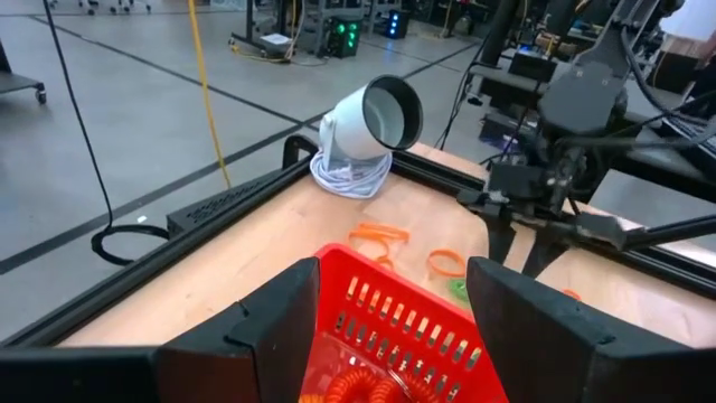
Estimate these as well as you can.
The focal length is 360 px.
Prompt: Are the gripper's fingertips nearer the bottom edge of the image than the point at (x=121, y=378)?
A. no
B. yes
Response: A

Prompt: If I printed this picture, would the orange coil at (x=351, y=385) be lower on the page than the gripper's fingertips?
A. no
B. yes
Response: B

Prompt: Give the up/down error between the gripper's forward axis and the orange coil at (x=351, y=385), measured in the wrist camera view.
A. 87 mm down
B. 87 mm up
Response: A

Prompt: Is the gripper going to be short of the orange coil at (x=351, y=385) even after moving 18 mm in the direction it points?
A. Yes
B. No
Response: A

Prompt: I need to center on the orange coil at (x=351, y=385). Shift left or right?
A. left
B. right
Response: A

